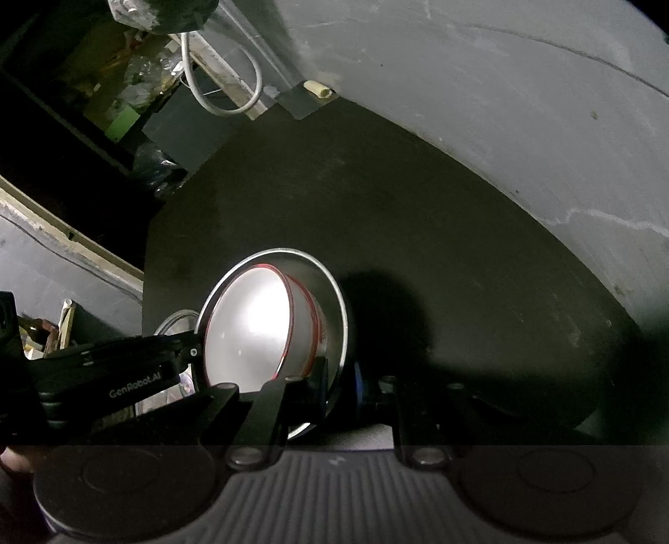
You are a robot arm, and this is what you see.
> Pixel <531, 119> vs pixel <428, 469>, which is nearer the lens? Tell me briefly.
From the camera's viewpoint, the closer of pixel <531, 119> and pixel <428, 469> is pixel <428, 469>.
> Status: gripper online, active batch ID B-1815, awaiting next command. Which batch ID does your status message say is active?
The active batch ID is B-1815.
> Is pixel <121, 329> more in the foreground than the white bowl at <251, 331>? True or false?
False
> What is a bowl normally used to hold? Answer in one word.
Food
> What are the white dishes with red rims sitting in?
They are sitting in a round metal container.
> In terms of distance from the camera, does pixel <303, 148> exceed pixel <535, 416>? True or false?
True
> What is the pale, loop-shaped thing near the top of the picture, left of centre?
A white cable or tube
